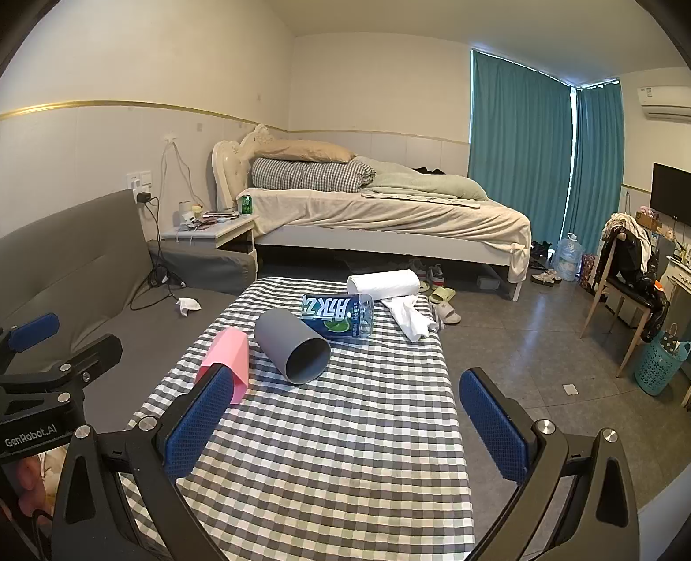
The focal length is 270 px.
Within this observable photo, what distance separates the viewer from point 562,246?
2132 millimetres

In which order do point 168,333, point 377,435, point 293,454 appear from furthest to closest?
1. point 168,333
2. point 377,435
3. point 293,454

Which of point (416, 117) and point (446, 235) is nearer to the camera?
point (446, 235)

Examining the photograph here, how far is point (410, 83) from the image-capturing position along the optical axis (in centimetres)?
246.2

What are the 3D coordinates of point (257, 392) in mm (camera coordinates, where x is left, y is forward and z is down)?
(113, 316, 143)

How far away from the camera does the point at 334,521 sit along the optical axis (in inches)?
6.68

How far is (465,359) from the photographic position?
3.734 ft

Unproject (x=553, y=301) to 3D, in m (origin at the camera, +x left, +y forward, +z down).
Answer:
(-1.654, 1.696, 0.152)

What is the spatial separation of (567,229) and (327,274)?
10.602ft

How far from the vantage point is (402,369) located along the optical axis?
0.37 metres

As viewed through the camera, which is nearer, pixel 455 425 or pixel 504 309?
pixel 455 425

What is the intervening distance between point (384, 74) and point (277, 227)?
92.51 inches

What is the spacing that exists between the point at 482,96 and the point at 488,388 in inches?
140.02

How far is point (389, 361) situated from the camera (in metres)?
0.39

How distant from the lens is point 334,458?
237mm

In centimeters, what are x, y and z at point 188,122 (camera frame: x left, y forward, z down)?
(94.8, 123.4, -95.9)

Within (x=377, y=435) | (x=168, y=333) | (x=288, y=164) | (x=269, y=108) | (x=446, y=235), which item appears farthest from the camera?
(x=269, y=108)

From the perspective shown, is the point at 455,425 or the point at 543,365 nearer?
the point at 455,425

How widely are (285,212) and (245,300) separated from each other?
1.25 meters

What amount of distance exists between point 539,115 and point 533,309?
2.65m

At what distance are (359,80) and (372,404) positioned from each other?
330.8 centimetres

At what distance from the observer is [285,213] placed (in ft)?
5.50

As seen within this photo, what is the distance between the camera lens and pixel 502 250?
1536 mm
